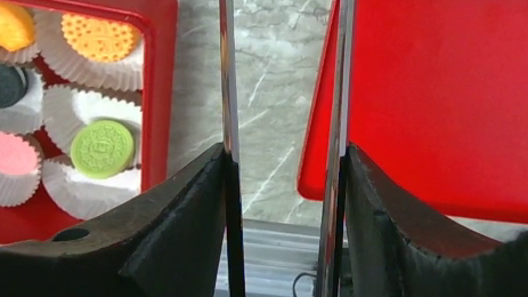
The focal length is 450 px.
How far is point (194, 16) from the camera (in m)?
0.303
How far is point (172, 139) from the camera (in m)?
0.357
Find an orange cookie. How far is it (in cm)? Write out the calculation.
Pixel: (106, 41)
Edges: (62, 34), (136, 46)
Size in the image = √((136 − 62)² + (46 − 34)²) = 75 px
Physical size ≈ 4.8 cm
Distance = focal length × physical size / size in the image = 450 × 4.8 / 75 = 28.8 cm
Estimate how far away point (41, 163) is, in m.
0.339
